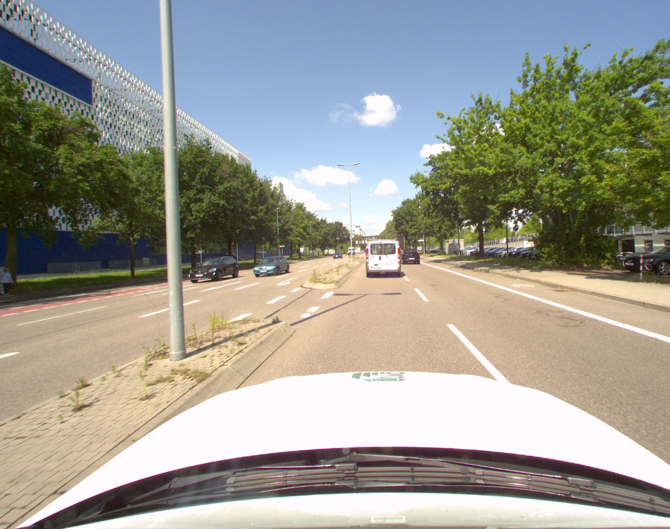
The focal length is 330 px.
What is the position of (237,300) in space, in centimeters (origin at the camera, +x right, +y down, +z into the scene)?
(-314, 116, 1140)

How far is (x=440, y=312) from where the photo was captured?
755 cm

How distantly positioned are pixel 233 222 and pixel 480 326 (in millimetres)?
38914

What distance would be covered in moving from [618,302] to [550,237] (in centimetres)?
1177

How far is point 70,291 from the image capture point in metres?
22.5

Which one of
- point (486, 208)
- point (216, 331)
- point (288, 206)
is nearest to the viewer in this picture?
point (216, 331)

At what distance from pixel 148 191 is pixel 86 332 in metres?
26.6

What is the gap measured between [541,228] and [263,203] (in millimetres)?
42310

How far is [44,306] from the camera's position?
14.7 m

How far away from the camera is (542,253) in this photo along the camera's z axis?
18.6 meters

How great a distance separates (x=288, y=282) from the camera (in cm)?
1688

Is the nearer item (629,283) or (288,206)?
(629,283)

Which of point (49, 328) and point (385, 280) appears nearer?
point (49, 328)

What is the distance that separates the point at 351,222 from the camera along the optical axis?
111 ft

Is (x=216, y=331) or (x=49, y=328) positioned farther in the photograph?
(x=49, y=328)

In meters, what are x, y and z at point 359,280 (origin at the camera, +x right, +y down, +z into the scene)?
(1.28, 0.74, 16.09)

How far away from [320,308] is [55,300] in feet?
51.9

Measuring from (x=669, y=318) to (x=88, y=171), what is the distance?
27545mm

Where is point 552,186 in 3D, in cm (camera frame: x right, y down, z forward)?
(1003, -354, 1382)

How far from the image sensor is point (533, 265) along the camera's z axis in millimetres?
18172

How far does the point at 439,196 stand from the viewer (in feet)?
105

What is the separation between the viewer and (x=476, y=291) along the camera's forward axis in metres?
11.0

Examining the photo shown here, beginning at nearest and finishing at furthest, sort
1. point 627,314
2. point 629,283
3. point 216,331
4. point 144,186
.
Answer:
point 216,331 → point 627,314 → point 629,283 → point 144,186
